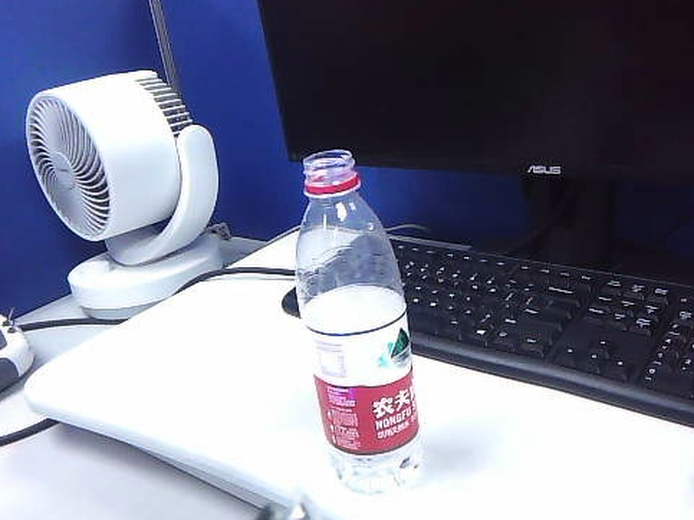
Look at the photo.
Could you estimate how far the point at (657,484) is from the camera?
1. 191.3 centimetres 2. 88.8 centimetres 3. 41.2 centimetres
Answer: 3. 41.2 centimetres
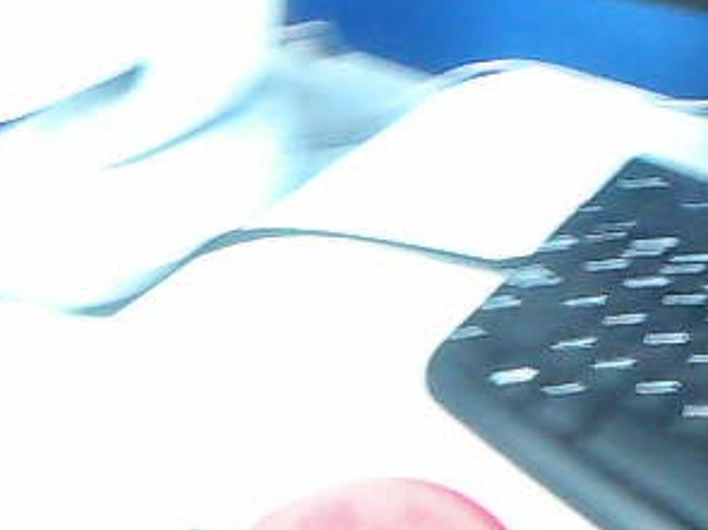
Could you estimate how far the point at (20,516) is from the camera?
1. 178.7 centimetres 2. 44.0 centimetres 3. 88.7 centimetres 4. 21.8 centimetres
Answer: 2. 44.0 centimetres
